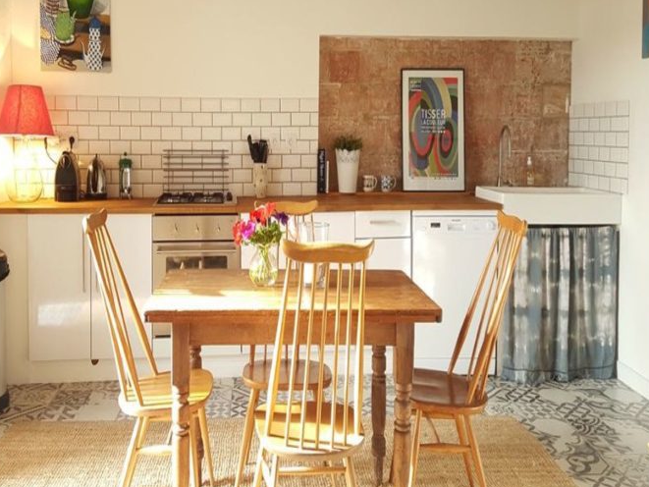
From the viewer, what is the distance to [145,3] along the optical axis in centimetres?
550

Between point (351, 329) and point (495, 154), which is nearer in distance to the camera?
point (351, 329)

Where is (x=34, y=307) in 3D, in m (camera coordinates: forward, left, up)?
(5.05, 1.60, -0.36)

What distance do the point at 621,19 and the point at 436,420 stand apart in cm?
248

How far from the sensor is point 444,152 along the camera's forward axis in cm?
590

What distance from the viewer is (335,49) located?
5.81 m

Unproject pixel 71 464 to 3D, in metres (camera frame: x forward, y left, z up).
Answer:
(3.90, 1.08, -0.95)

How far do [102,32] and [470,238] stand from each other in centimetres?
250

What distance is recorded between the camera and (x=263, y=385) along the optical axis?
11.5 feet

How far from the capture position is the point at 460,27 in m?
5.74

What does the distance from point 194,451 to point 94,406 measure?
4.95 feet

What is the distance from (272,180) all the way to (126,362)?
2705 millimetres

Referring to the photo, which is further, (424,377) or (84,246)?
(84,246)

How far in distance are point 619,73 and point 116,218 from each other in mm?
2943

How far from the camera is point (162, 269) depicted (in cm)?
508

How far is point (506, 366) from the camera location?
5243mm

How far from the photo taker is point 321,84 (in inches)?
230

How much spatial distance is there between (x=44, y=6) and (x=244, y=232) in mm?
2902

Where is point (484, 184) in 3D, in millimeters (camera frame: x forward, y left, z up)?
(6015, -1045, 388)

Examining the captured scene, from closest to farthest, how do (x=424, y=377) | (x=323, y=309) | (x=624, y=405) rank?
(x=323, y=309) → (x=424, y=377) → (x=624, y=405)

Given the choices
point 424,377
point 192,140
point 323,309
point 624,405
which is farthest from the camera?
point 192,140

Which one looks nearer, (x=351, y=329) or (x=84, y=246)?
(x=351, y=329)

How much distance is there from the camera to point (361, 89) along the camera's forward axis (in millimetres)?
5875
